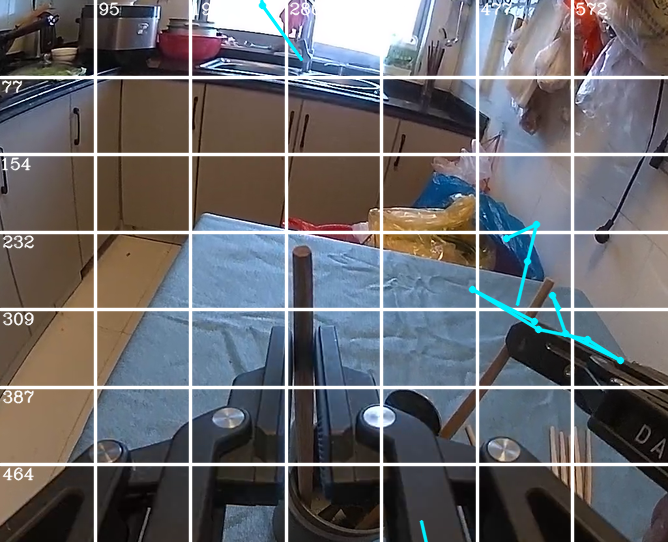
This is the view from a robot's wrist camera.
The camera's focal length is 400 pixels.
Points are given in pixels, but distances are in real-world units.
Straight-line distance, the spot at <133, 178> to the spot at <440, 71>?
151.0 cm
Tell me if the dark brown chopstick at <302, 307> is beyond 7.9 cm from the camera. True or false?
true
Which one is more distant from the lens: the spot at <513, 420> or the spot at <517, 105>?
the spot at <517, 105>
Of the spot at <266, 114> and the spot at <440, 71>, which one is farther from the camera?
the spot at <440, 71>
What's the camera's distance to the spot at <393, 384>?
40.6 cm
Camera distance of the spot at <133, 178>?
150.9 cm
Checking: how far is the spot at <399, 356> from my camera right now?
44.2 cm
